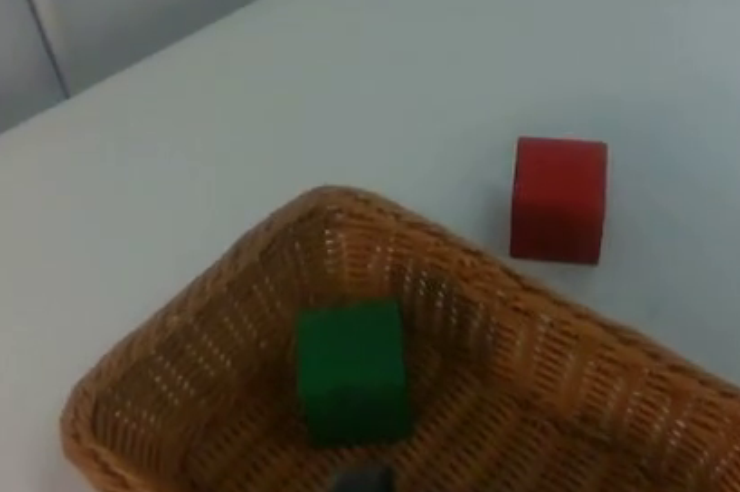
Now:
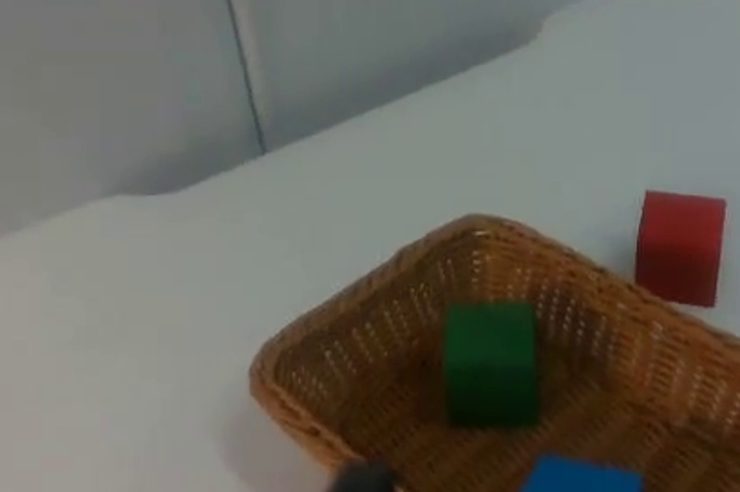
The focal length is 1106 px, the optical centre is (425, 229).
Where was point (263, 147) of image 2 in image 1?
[63, 89]
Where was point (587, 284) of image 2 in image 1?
[459, 269]
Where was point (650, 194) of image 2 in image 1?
[523, 141]
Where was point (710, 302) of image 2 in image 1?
[594, 261]
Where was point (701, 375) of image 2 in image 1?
[593, 371]
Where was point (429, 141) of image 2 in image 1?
[263, 73]
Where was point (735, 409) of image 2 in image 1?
[632, 407]
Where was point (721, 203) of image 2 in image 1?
[601, 147]
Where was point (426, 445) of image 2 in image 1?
[285, 475]
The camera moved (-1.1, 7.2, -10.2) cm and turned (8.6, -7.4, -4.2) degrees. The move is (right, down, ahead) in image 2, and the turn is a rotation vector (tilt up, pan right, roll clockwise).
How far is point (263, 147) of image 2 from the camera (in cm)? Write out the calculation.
Match in image 1: (63, 89)
Lens distortion: small
Without the rotation = (63, 89) rotated by (-8.6, 7.4, 4.2) degrees = (223, 238)
Parallax in y = 238 - 147 = 91 px
Pixels from centre = 238 - 229 = 9 px
Depth = (focal length * move down - pixels from centre * move ahead) / parallax = (1106 * 7.2 - 9 * (-10.2)) / 91 = (7963.2 - (-91.8)) / 91 = 8055 / 91 = 88.5 cm
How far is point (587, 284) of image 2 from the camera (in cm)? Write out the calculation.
Match in image 1: (459, 269)
Lens distortion: small
Without the rotation = (459, 269) rotated by (-8.6, 7.4, 4.2) degrees = (596, 447)
Parallax in y = 447 - 284 = 163 px
Pixels from centre = 447 - 229 = 218 px
Depth = (focal length * move down - pixels from centre * move ahead) / parallax = (1106 * 7.2 - 218 * (-10.2)) / 163 = (7963.2 - (-2223.6)) / 163 = 10186.8 / 163 = 62.5 cm
